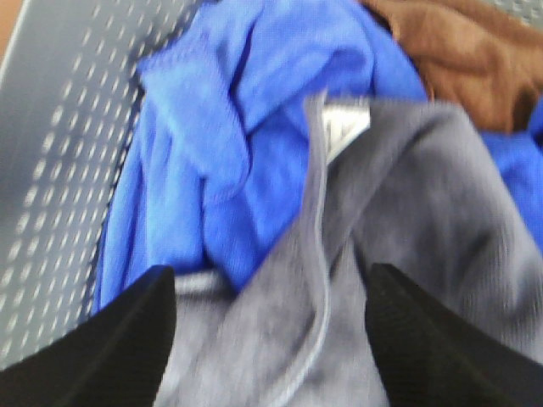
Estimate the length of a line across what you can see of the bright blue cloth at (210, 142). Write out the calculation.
Actual size: about 9.8 cm
Edge pixels: (138, 71), (289, 220)
Apparent size = sqrt((289 - 138)^2 + (220 - 71)^2) = 212 px
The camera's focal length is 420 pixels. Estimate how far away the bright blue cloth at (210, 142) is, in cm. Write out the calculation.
Distance from the camera = focal length * actual size / apparent size = 420 * 9.8 / 212 = 19.4 cm
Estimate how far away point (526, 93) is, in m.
0.235
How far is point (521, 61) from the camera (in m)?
0.243
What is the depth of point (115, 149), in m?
0.202
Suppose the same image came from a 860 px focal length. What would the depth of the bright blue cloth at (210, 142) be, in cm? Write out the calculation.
Distance from the camera = focal length * actual size / apparent size = 860 * 9.8 / 212 = 39.8 cm
